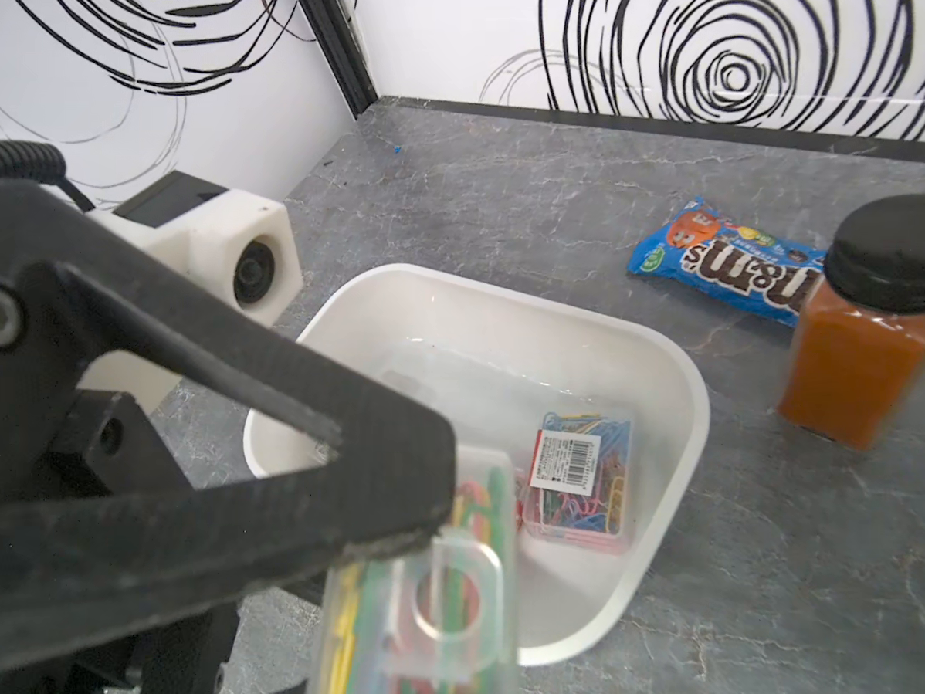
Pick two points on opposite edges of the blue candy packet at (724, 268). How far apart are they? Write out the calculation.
Physical span ≈ 4.5 cm
Edges: (714, 298), (739, 225)
Span in pixels = sqrt((739 - 714)^2 + (298 - 225)^2) = 77 px
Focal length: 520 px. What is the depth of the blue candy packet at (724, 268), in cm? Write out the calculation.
Distance = focal length * physical span / span in pixels = 520 * 4.5 / 77 = 30.4 cm
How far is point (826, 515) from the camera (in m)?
0.239
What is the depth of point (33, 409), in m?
0.075
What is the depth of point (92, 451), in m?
0.107
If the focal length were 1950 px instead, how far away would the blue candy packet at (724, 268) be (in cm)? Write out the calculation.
Distance = focal length * physical span / span in pixels = 1950 * 4.5 / 77 = 114.0 cm
